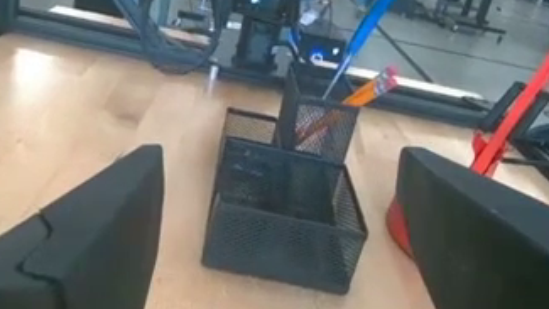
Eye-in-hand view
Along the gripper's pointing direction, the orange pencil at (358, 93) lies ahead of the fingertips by 31.4 cm.
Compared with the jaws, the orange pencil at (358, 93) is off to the right.
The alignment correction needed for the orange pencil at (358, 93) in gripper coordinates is 10.0 cm right and 10.3 cm down.
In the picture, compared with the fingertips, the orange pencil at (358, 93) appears higher.
